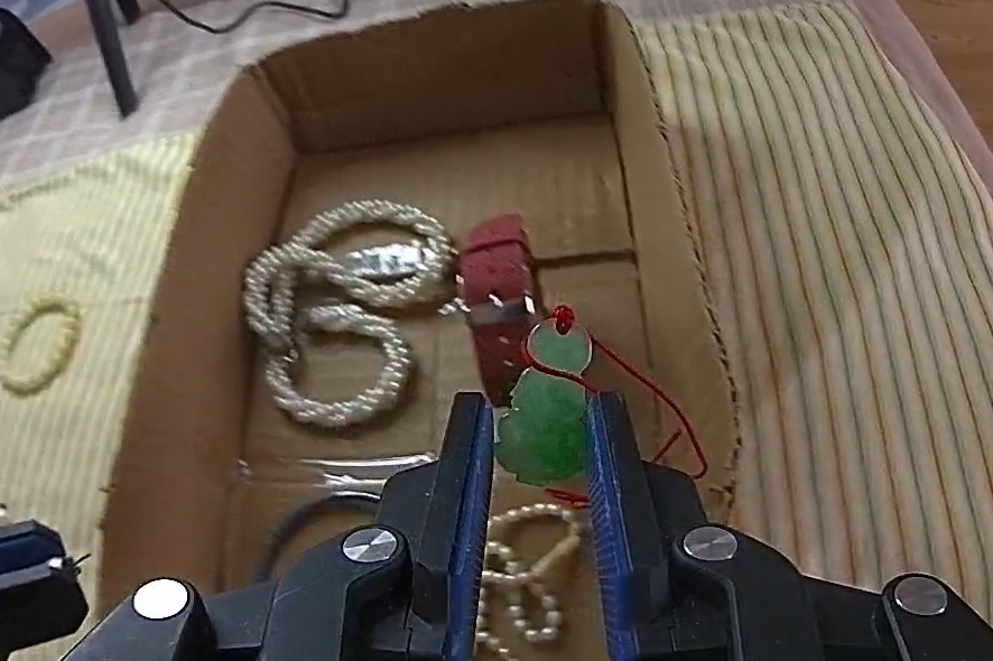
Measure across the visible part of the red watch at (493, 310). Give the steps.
Physical span ~ 2.1 cm
Opposite edges: (466, 315), (538, 303)
Span in the image = sqrt((538 - 466)**2 + (315 - 303)**2) = 73 px
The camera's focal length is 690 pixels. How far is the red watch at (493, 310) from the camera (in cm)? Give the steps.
Distance from the camera = focal length * physical span / span in the image = 690 * 2.1 / 73 = 19.8 cm
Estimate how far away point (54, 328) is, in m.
0.291
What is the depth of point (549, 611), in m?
0.184
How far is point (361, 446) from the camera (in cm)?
23.0
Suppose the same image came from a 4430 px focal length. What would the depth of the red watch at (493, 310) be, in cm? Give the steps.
Distance from the camera = focal length * physical span / span in the image = 4430 * 2.1 / 73 = 127.4 cm
